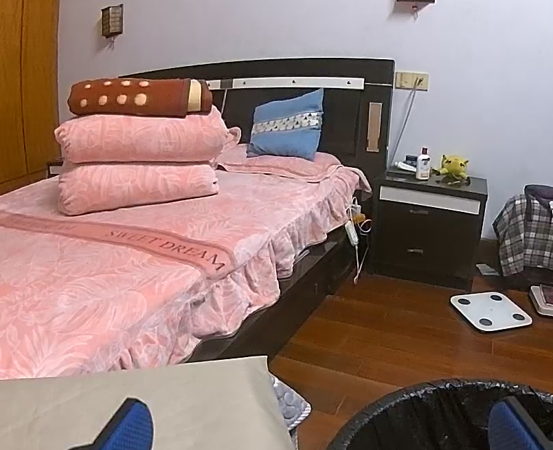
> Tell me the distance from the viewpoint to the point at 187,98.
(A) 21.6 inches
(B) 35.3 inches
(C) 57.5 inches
C
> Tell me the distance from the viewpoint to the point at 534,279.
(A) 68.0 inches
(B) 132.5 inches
A
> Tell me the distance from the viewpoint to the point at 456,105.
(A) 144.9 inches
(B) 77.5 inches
B
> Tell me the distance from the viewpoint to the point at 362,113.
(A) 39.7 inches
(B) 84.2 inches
B
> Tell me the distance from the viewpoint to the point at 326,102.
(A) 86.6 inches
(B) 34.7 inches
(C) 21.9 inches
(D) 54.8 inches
A
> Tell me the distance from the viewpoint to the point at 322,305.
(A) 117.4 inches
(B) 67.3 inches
B
